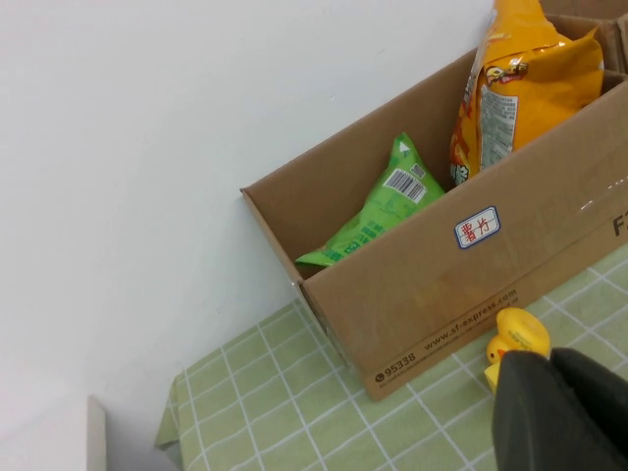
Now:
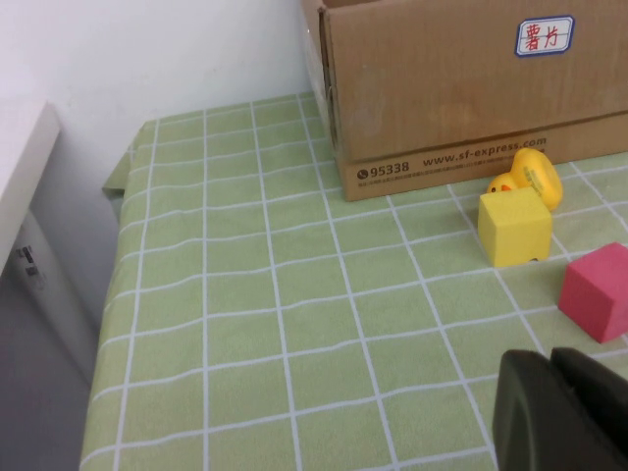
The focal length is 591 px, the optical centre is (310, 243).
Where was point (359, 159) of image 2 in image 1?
[372, 369]
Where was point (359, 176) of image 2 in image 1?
[377, 380]
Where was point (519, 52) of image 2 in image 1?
[463, 246]
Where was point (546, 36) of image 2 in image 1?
[479, 227]
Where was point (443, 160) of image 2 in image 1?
[440, 339]
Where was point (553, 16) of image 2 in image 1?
[478, 212]
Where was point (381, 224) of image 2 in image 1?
[412, 416]
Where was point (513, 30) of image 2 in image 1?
[451, 234]
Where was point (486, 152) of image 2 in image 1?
[471, 319]
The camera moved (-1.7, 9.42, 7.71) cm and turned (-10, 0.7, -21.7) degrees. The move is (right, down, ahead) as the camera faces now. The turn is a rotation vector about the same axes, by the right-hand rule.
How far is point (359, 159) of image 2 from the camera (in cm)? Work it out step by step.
In image 1: (372, 369)
Lens distortion: small
Without the rotation = (372, 369) rotated by (10, -0.7, 21.7) degrees = (333, 279)
Shift in y = 279 − 159 = 120 px
Pixels from centre = 279 − 243 = 36 px
Depth = (focal length × move down − pixels from centre × move ahead) ÷ shift = (591 × 9.42 − 36 × 7.71) ÷ 120 = (5567.22 − 277.56) ÷ 120 = 5289.66 ÷ 120 = 44.1 cm
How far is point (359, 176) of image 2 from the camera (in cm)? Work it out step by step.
In image 1: (377, 380)
Lens distortion: small
Without the rotation = (377, 380) rotated by (10, -0.7, 21.7) degrees = (333, 290)
Shift in y = 290 − 176 = 114 px
Pixels from centre = 290 − 243 = 47 px
Depth = (focal length × move down − pixels from centre × move ahead) ÷ shift = (591 × 9.42 − 47 × 7.71) ÷ 114 = (5567.22 − 362.37) ÷ 114 = 5204.85 ÷ 114 = 45.7 cm
